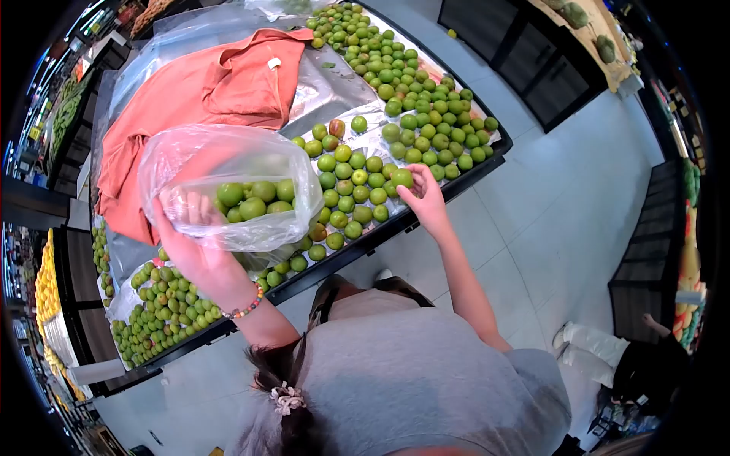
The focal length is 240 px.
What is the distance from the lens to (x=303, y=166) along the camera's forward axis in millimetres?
252

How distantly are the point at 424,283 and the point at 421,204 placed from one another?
1.104 meters

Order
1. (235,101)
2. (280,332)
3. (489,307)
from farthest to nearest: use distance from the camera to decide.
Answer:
(235,101) > (489,307) > (280,332)

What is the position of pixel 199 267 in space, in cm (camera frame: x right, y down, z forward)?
(-15.4, 3.8, 18.5)

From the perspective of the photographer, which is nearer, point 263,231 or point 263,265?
point 263,231

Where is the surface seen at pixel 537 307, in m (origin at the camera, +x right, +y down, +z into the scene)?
(1.327, 0.592, 1.302)

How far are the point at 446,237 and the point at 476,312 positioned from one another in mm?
142

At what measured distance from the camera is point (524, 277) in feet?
4.433

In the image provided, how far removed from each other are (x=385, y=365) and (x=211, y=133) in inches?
11.38

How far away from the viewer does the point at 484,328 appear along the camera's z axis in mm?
337

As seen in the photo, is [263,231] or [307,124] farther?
[307,124]

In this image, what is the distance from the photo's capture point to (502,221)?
54.83 inches

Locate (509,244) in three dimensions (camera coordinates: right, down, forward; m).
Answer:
(1.044, 0.110, 1.394)

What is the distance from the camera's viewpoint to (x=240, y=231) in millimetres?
216

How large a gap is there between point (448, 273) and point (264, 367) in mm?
317

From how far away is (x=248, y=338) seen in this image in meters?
0.261

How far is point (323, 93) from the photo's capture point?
466 millimetres

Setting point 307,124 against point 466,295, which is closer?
point 466,295

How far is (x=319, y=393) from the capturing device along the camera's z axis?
17.3 cm

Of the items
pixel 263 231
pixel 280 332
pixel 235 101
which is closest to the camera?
pixel 263 231

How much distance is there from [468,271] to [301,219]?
0.285 metres

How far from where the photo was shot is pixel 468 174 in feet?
1.596

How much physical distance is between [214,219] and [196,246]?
0.113ft
